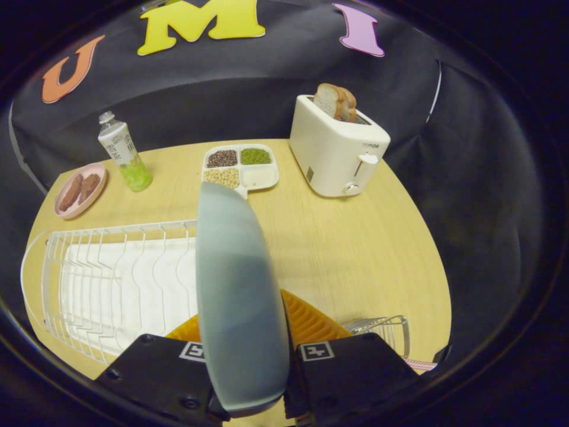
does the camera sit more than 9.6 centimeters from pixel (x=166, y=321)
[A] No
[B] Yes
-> B
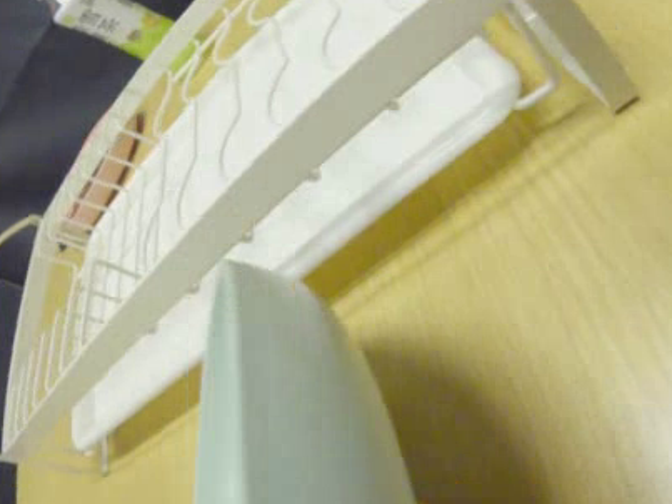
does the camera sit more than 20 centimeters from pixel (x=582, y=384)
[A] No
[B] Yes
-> A
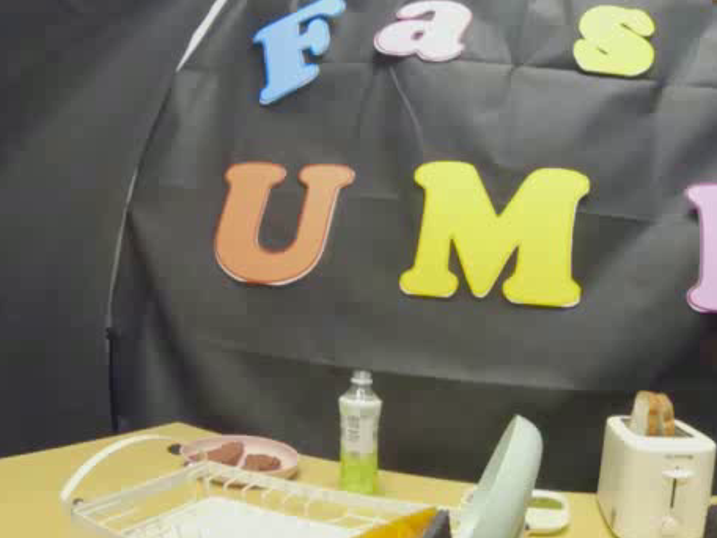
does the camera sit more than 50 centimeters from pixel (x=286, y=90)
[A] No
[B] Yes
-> B
